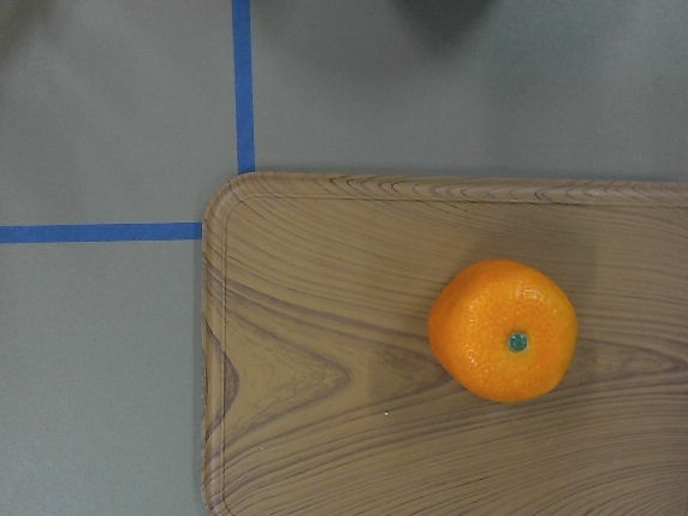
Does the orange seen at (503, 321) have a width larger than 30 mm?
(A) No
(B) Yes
(B)
